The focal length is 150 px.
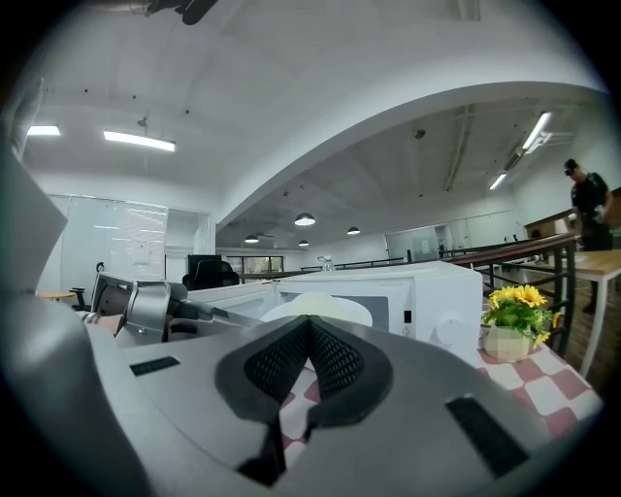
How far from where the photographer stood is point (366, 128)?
1.036 m

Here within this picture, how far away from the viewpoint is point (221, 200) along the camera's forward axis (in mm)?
3052

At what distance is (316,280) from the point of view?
31.9 cm

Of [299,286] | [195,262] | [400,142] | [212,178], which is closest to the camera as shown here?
[299,286]

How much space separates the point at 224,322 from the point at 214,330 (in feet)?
0.036

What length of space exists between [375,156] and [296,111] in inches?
96.62

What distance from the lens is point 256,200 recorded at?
7.284 ft

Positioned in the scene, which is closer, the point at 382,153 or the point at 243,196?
the point at 243,196

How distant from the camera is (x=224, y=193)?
2905mm

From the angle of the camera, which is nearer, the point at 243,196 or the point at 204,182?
the point at 243,196

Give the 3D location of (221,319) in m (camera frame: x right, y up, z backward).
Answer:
(-0.081, -0.065, -0.112)

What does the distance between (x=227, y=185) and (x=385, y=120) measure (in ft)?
10.141

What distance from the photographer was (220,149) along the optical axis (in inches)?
95.28

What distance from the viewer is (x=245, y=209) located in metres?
2.496

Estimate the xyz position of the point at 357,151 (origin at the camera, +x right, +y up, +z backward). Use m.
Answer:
(1.070, 2.221, -2.976)

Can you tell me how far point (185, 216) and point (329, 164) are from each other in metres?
3.710

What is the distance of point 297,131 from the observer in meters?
1.474

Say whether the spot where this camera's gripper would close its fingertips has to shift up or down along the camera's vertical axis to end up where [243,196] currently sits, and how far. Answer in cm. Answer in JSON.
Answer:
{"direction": "up", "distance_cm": 90.0}

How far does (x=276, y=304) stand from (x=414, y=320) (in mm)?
331

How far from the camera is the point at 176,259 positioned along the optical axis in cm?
364.0

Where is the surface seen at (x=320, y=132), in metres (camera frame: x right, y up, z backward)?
(0.092, 1.154, -1.250)

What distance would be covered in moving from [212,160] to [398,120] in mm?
3521

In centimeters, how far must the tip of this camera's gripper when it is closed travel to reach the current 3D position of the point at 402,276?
19.1

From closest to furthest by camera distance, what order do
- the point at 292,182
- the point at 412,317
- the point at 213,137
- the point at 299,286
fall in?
the point at 412,317
the point at 299,286
the point at 213,137
the point at 292,182

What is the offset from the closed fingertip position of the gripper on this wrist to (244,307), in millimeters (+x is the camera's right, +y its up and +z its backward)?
(-149, -85, -202)

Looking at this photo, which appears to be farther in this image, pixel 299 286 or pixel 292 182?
pixel 292 182

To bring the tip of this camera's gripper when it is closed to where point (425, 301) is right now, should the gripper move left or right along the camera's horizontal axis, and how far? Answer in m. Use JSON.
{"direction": "right", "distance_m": 0.169}
